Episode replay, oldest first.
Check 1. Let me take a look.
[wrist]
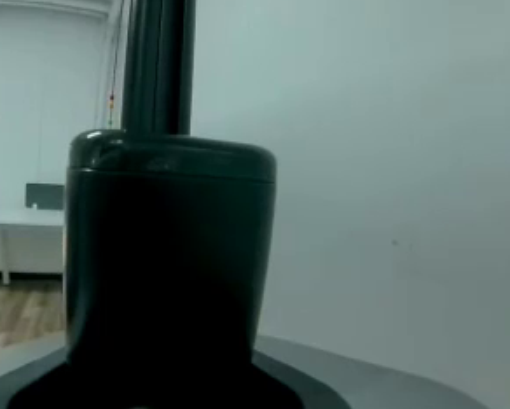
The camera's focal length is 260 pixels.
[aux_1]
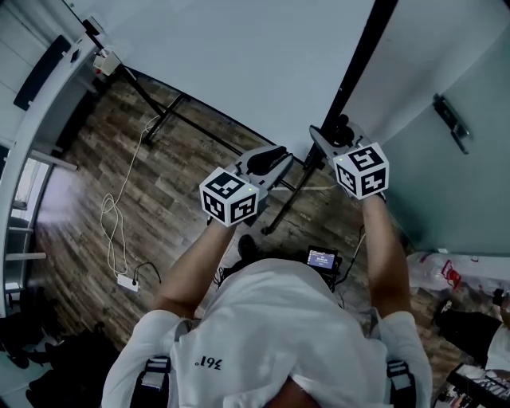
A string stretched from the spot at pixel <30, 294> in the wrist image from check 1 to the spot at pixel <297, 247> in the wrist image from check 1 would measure 236 cm.
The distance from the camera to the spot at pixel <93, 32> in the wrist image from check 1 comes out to 200 cm.
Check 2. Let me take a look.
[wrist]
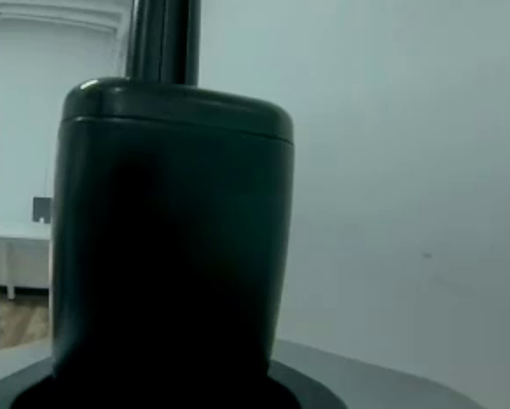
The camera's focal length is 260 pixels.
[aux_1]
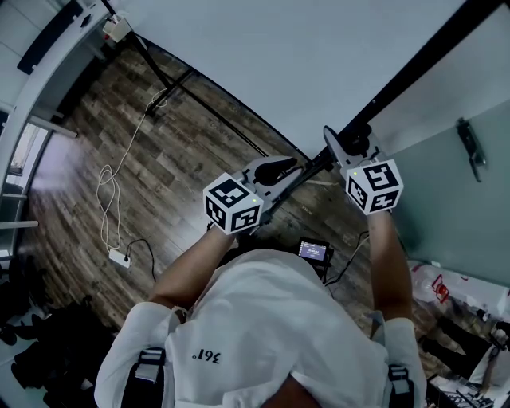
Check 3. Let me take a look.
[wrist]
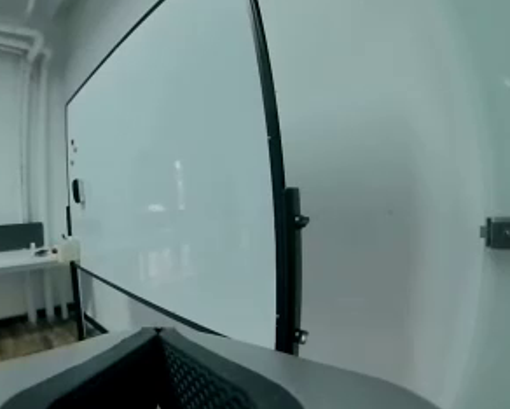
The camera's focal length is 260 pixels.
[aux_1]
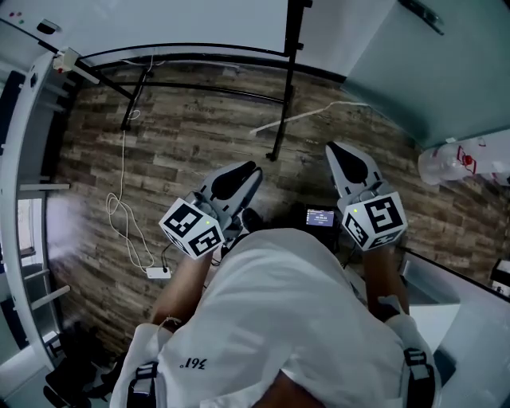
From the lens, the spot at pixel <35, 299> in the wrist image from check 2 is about 182 cm away.
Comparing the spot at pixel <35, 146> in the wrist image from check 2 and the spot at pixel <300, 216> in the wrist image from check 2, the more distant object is the spot at pixel <35, 146> in the wrist image from check 2.
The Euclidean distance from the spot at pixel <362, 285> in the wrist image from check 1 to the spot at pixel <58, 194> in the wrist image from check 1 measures 240 cm.
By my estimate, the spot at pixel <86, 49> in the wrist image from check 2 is 202 cm from the camera.
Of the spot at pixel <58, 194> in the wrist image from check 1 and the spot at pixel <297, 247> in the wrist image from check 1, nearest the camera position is the spot at pixel <297, 247> in the wrist image from check 1.
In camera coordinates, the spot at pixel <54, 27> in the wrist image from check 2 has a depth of 178 cm.
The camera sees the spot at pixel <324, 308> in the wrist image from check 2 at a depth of 66 cm.
